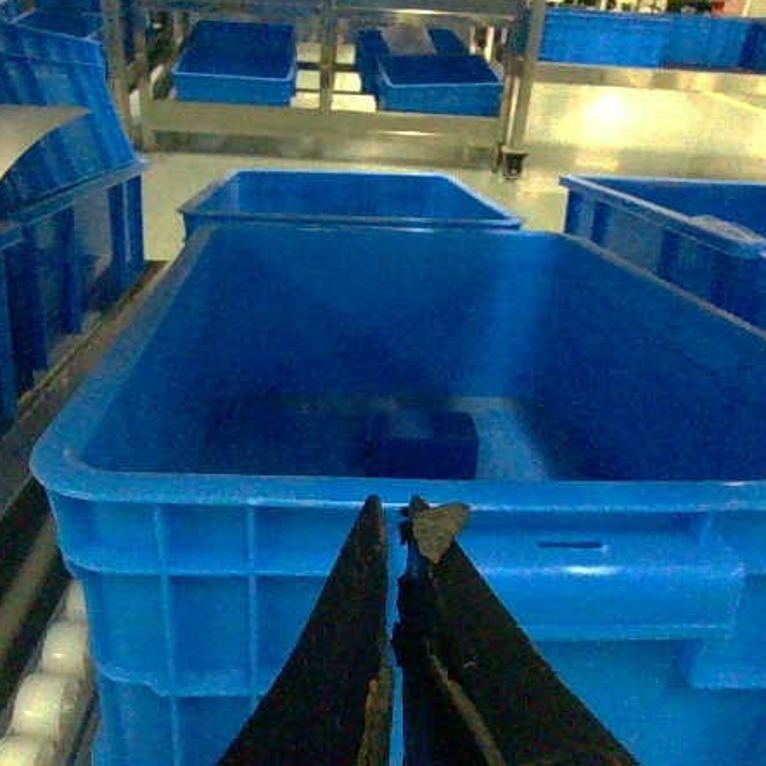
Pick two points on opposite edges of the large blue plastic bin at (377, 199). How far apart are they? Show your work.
True span ≈ 33.4 cm
Edge pixels: (187, 202), (483, 198)
Apparent span = √((483 − 187)² + (202 − 198)²) = 296 px
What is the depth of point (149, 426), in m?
0.321
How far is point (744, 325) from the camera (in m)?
0.366
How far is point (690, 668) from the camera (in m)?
0.229
